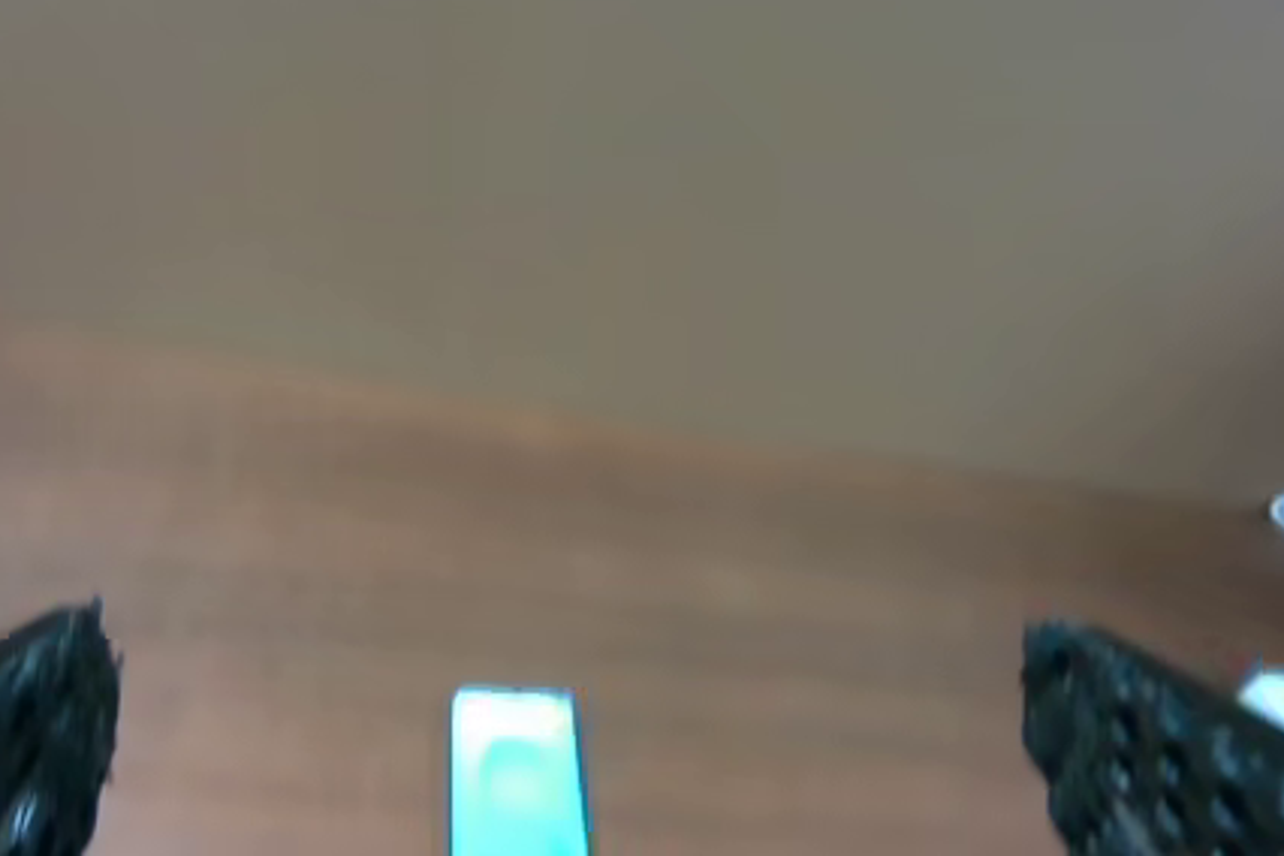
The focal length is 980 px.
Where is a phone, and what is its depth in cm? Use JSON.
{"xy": [516, 797], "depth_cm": 49.0}
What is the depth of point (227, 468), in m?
0.64
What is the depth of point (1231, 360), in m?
0.80
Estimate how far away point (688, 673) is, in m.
0.59
